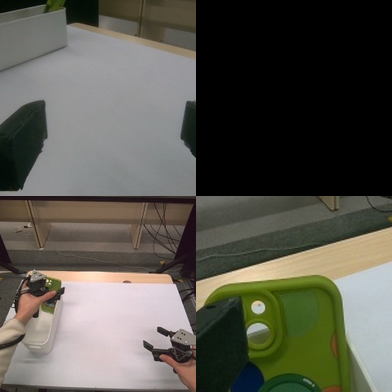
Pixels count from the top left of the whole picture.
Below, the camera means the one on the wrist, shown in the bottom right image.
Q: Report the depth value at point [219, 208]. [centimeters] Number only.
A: 189.4
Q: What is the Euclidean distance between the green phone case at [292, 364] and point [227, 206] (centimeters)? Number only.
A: 191.5
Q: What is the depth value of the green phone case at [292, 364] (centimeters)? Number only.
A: 15.9
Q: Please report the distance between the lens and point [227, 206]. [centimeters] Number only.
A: 191.3
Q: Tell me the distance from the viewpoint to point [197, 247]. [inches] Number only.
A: 63.1
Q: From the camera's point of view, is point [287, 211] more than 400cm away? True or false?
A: false
